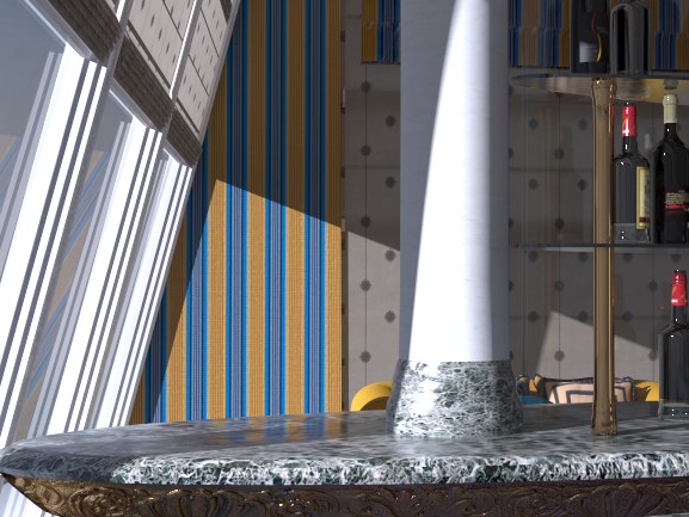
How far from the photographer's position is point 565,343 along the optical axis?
1.74 meters

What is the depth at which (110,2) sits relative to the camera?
3.92 m

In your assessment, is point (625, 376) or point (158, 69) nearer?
point (625, 376)

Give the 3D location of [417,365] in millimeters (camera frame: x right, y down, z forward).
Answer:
(115, 170, 1664)

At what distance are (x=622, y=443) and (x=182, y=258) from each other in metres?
5.68

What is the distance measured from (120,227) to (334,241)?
6.23 ft

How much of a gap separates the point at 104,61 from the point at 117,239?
63.5 inches

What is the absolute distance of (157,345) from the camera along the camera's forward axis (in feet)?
22.9

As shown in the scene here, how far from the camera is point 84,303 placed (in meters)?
10.8

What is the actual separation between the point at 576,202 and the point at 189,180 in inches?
212

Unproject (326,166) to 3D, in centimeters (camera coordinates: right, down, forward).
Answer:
(-11, -61, 707)

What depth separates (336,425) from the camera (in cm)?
180

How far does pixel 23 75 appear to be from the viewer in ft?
79.8

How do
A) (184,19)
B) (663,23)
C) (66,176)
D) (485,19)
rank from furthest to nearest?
(184,19) → (66,176) → (663,23) → (485,19)

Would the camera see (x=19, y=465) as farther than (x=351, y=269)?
No

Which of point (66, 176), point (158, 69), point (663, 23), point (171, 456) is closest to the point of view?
point (171, 456)

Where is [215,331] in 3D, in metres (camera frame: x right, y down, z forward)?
(-0.84, 0.48, 7.00)

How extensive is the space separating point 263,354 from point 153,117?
7.38ft

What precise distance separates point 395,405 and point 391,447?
0.16 meters

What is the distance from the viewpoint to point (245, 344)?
7.00 meters

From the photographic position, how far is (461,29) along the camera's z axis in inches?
65.6

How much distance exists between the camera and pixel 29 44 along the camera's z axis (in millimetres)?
24452

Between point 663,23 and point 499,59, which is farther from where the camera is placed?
point 663,23
